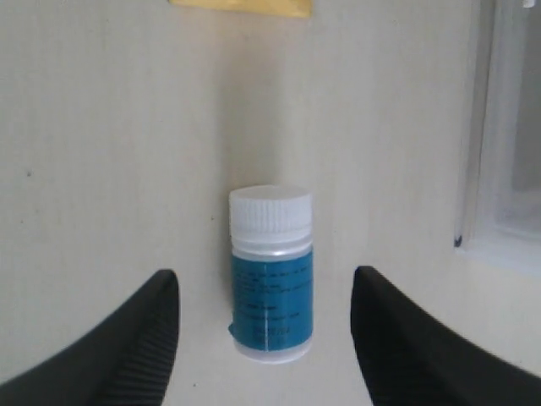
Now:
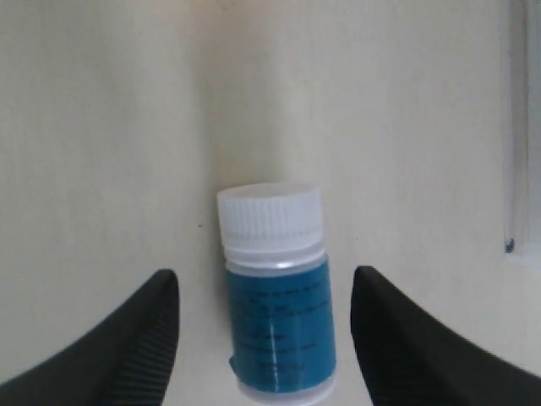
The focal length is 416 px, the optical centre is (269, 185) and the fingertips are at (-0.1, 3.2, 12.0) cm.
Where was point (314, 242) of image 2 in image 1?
[304, 235]
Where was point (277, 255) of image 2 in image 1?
[276, 245]
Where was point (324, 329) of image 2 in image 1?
[306, 302]
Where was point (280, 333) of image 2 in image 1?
[273, 305]
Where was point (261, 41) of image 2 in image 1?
[273, 67]
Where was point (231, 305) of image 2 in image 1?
[234, 283]
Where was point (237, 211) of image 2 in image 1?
[246, 209]
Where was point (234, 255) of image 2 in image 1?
[240, 244]
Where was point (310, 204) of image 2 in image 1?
[304, 206]
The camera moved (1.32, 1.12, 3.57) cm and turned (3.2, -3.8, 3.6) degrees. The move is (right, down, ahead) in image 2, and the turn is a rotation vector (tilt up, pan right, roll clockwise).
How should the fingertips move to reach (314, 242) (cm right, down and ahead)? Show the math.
In image 1: (304, 235)
Lens distortion: small, but the parallax is too slight for a reliable depth
Depth ≈ 13.8 cm
Right of the camera = (x - centre x) × depth / focal length = (314 - 269) × 13.8 / 416 = 1.5 cm
Down from the camera = (y - centre y) × depth / focal length = (242 - 185) × 13.8 / 416 = 1.9 cm
Offset = (right, down, depth) - fingertips = (1.5, 1.9, 13.8) - (-0.1, 3.2, 12.0) = (1.6, -1.3, 1.8) cm
Between the fingers? no
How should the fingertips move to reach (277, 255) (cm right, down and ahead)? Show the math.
In image 1: (276, 245)
Lens distortion: small
With the camera's turn undone = (276, 245) rotated by (-3.2, 3.8, -3.6) degrees = (308, 268)
Disparity in x = 308 - 277 = 31 px
Pixels from centre = 308 - 269 = 39 px
Depth = (focal length × move right - pixels from centre × move ahead) / disparity = (416 × 1.32 - 39 × 3.57) / 31 = (549.12 - 139.23) / 31 = 409.89 / 31 = 13.2 cm
Right of the camera = (x - centre x) × depth / focal length = (277 - 269) × 13.2 / 416 = 0.3 cm
Down from the camera = (y - centre y) × depth / focal length = (255 - 185) × 13.2 / 416 = 2.2 cm
Offset = (right, down, depth) - fingertips = (0.3, 2.2, 13.2) - (-0.1, 3.2, 12.0) = (0.4, -1.0, 1.2) cm
Between the fingers? maybe
